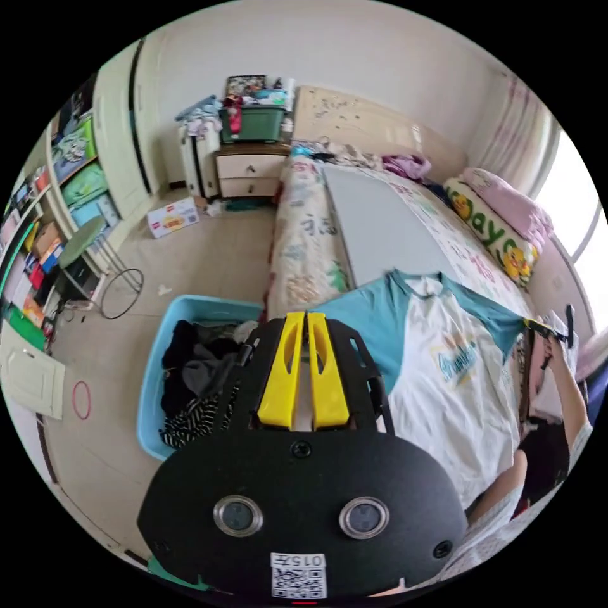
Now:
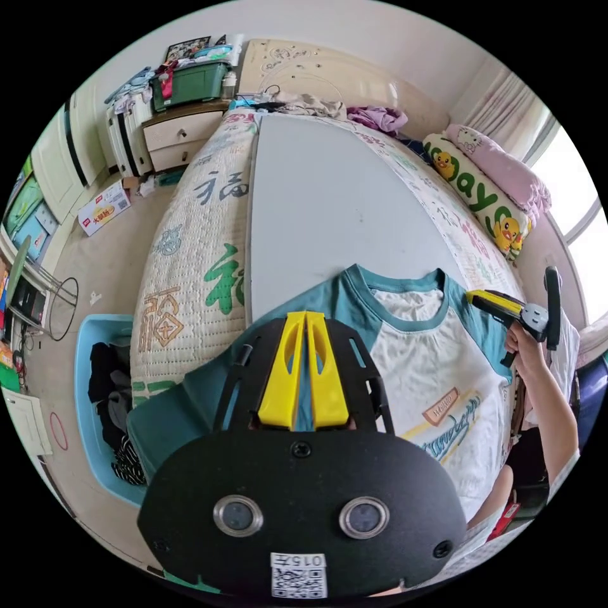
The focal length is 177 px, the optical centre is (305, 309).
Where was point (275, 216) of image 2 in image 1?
[358, 249]
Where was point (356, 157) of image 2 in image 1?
[394, 210]
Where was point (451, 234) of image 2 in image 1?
[460, 264]
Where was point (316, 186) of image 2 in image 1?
[375, 233]
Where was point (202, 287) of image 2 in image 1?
[326, 279]
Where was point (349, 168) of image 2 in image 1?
[391, 220]
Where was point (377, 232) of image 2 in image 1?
[409, 262]
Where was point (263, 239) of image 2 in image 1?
[355, 260]
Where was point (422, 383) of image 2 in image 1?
[438, 338]
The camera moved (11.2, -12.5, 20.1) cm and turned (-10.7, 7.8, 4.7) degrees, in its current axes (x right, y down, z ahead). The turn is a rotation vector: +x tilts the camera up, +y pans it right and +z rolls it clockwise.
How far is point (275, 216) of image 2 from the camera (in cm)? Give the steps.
In image 1: (358, 249)
Lens distortion: too large to triangulate
Depth ≈ 23.8 cm
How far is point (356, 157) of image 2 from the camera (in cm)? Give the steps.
In image 1: (394, 210)
Lens distortion: too large to triangulate
Depth ≈ 42.7 cm
